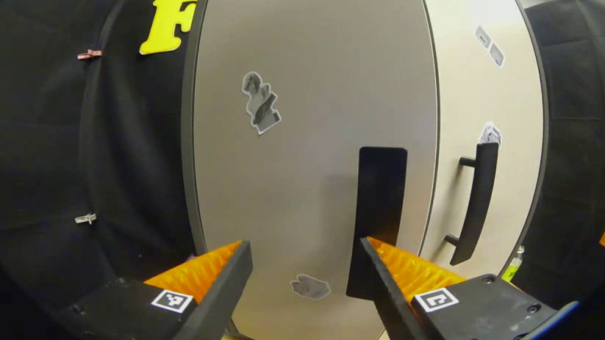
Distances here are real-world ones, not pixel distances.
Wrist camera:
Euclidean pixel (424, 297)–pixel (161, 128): 88.7 centimeters
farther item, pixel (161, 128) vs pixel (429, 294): pixel (161, 128)
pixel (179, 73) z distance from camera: 69.4 centimeters
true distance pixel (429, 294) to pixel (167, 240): 99.9 centimeters
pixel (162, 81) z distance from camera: 68.6 centimeters
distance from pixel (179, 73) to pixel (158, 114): 18.7 centimeters
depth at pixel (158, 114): 71.3 centimeters
